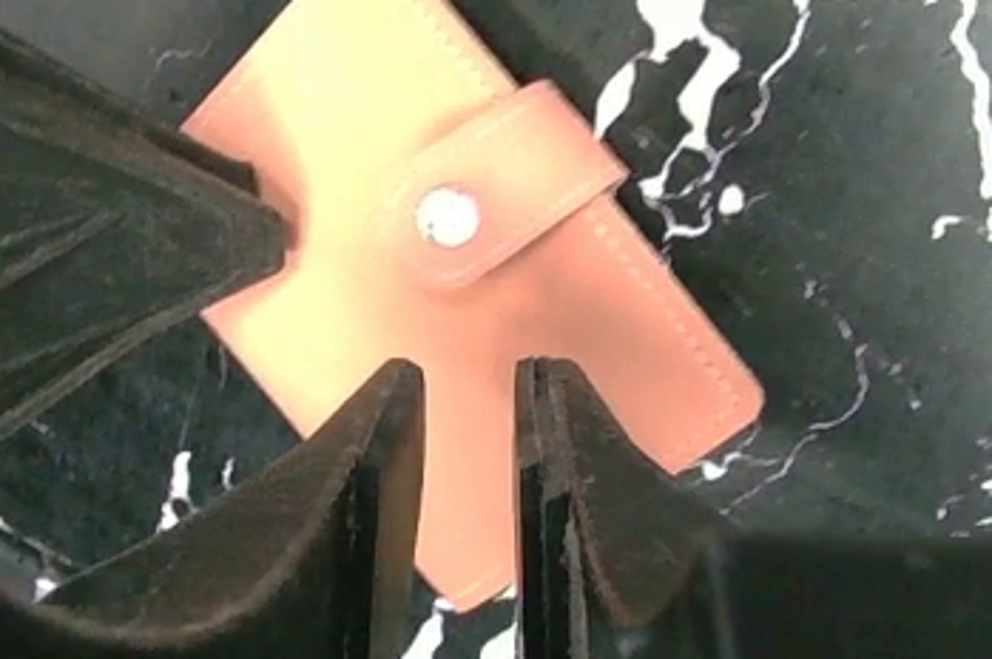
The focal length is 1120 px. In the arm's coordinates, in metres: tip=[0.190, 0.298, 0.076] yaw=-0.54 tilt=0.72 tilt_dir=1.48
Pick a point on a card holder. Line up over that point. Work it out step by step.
Card holder: at (464, 242)
Going straight down, the gripper lands at: (564, 294)
Gap right in the image ≈ -0.016 m
Gap up in the image ≈ 0.009 m
Image right, in the arm's axes = (cos(yaw), sin(yaw)) = (cos(-0.54), sin(-0.54)) = (0.858, -0.514)
Image up, in the arm's axes = (-sin(yaw), cos(yaw)) = (0.514, 0.858)
Move = gap right × image right + gap up × image up = -0.016 × (0.858, -0.514) + 0.009 × (0.514, 0.858) = (-0.009, 0.016) m
Target = tip + move = (0.190, 0.298) + (-0.009, 0.016) = (0.181, 0.314) m
Length of the move = √((-0.009)² + 0.016²) = 0.018 m
Lined up before the move (within 0.02 m)? 0.018 < 0.02, so yes
